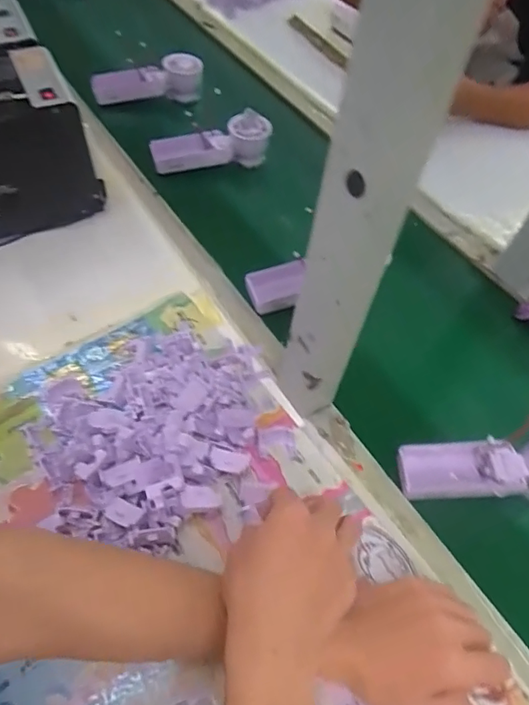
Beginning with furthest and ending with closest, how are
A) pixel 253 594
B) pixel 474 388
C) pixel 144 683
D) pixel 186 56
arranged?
pixel 186 56, pixel 474 388, pixel 144 683, pixel 253 594

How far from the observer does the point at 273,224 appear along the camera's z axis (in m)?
0.818

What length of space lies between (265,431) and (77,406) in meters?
0.178

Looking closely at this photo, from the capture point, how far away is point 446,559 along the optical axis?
420mm

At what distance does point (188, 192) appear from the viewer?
2.516 ft

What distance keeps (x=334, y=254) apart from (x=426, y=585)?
25.4 centimetres

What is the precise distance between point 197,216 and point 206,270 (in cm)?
23.1

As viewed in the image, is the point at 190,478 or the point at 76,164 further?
the point at 76,164

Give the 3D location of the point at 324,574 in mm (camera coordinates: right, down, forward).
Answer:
(37, 137, 308)

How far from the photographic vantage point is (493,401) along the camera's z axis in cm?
70.8

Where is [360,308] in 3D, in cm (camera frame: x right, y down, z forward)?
(7.4, -3.4, 38.4)

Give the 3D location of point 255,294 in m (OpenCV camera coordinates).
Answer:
(-0.011, -0.070, 0.610)

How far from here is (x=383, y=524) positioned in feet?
1.436

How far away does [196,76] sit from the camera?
2.728ft

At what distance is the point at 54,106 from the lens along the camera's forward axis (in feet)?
1.720

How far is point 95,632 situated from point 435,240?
573 millimetres

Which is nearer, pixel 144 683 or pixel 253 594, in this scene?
pixel 253 594

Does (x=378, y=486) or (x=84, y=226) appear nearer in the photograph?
(x=378, y=486)

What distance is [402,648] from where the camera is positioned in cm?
34.5

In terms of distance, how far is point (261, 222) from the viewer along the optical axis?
0.820 metres

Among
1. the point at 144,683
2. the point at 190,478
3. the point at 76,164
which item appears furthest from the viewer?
the point at 76,164

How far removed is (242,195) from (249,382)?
0.396m

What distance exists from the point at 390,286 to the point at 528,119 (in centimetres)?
41.5
